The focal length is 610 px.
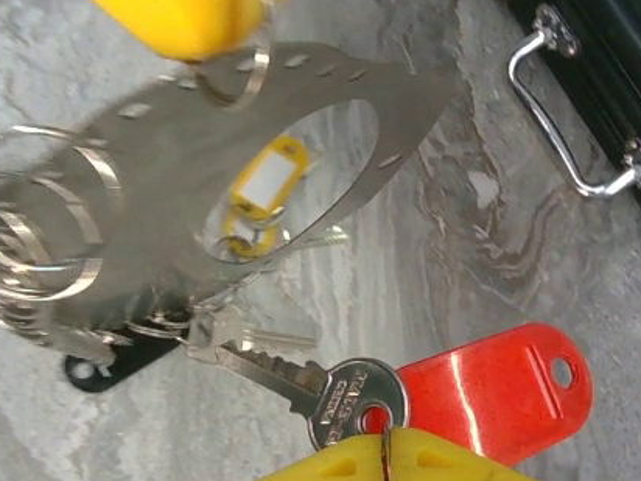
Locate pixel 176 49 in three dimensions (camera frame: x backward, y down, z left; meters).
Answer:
(-0.083, -0.026, 0.019)

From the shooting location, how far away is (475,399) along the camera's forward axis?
4.05 inches

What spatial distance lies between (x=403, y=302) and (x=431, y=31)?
0.168 m

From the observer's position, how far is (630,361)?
31.0cm

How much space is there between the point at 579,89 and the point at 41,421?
12.73 inches

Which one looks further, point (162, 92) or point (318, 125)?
point (318, 125)

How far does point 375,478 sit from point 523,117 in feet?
1.028

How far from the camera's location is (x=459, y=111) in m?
0.335

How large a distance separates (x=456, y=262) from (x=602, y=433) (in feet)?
0.367

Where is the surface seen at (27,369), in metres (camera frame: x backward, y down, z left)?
(-0.229, 0.046, 0.105)

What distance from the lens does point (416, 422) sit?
99mm

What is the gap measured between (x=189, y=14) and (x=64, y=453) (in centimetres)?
19.3

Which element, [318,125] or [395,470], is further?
[318,125]

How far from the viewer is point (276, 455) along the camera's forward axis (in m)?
0.242

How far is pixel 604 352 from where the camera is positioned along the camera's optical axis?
1.008 ft

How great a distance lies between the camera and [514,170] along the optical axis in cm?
33.2

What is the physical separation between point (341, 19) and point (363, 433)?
280 millimetres

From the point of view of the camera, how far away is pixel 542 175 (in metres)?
0.337

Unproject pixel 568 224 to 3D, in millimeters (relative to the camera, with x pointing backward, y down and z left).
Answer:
(-331, -9, -140)

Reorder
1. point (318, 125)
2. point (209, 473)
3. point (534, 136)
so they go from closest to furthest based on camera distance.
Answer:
point (209, 473) → point (318, 125) → point (534, 136)

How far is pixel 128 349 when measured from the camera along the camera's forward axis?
231 mm

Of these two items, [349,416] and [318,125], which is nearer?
[349,416]

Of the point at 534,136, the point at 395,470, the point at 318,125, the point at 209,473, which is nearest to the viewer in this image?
the point at 395,470
